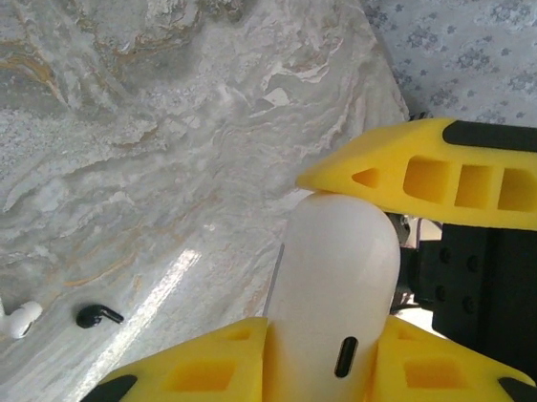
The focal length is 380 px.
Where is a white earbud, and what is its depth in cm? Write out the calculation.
Position in the image: (15, 326)
Endpoints: (19, 338), (21, 306)
Span in the image = sqrt((21 - 19)^2 + (338 - 306)^2) = 32 px
True span ≈ 1.9 cm
Depth = focal length * true span / span in the image = 380 * 1.9 / 32 = 22.6 cm
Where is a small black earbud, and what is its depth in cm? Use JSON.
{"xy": [90, 316], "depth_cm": 26.2}
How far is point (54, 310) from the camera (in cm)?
25.3
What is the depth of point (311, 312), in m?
0.072
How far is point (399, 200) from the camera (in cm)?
9.1
